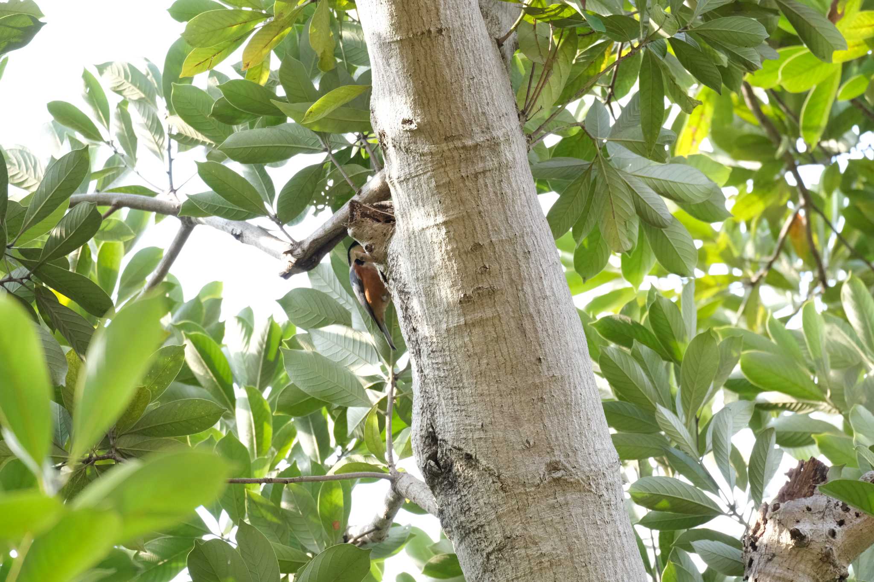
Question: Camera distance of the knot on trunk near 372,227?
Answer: 93.8 cm

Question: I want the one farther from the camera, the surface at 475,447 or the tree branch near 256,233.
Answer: The tree branch near 256,233

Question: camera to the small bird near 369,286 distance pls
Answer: 116.3 cm

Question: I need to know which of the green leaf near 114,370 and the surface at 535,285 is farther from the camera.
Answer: The surface at 535,285

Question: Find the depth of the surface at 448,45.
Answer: 81.1 cm

